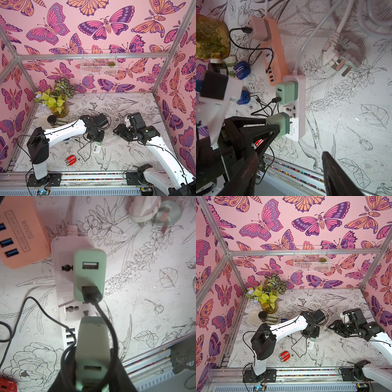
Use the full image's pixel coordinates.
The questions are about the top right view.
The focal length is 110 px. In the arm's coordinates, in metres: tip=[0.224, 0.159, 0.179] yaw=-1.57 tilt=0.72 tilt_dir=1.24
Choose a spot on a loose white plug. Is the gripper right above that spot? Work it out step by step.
Loose white plug: at (331, 53)
Spot straight below the gripper: (345, 106)
Offset right in the image ≈ -0.025 m
Offset up in the image ≈ 0.094 m
Image right, in the arm's axes = (cos(yaw), sin(yaw)) = (cos(-1.57), sin(-1.57)) = (0.001, -1.000)
Image up, in the arm's axes = (-sin(yaw), cos(yaw)) = (1.000, 0.001)
Move = offset right * image right + offset up * image up = -0.025 * (0.001, -1.000) + 0.094 * (1.000, 0.001) = (0.094, 0.025) m
New position = tip + move = (0.224, 0.159) + (0.094, 0.025) = (0.318, 0.184) m
Length of the move = sqrt(0.094^2 + 0.025^2) = 0.097 m
Lined up (within 0.02 m)? 0.097 >= 0.02, so no
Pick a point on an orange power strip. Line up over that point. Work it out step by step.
Orange power strip: at (274, 51)
Spot straight below the gripper: (345, 106)
Offset right in the image ≈ -0.168 m
Offset up in the image ≈ 0.107 m
Image right, in the arm's axes = (cos(yaw), sin(yaw)) = (cos(-1.57), sin(-1.57)) = (0.001, -1.000)
Image up, in the arm's axes = (-sin(yaw), cos(yaw)) = (1.000, 0.001)
Move = offset right * image right + offset up * image up = -0.168 * (0.001, -1.000) + 0.107 * (1.000, 0.001) = (0.107, 0.168) m
New position = tip + move = (0.224, 0.159) + (0.107, 0.168) = (0.331, 0.327) m
Length of the move = sqrt(0.107^2 + 0.168^2) = 0.199 m
Lined up already (within 0.02 m)? 0.199 >= 0.02, so no
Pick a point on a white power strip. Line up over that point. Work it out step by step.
White power strip: at (301, 95)
Spot straight below the gripper: (345, 106)
Offset right in the image ≈ -0.091 m
Offset up in the image ≈ 0.012 m
Image right, in the arm's axes = (cos(yaw), sin(yaw)) = (cos(-1.57), sin(-1.57)) = (0.001, -1.000)
Image up, in the arm's axes = (-sin(yaw), cos(yaw)) = (1.000, 0.001)
Move = offset right * image right + offset up * image up = -0.091 * (0.001, -1.000) + 0.012 * (1.000, 0.001) = (0.012, 0.091) m
New position = tip + move = (0.224, 0.159) + (0.012, 0.091) = (0.236, 0.250) m
Length of the move = sqrt(0.012^2 + 0.091^2) = 0.092 m
Lined up already (within 0.02 m)? 0.092 >= 0.02, so no
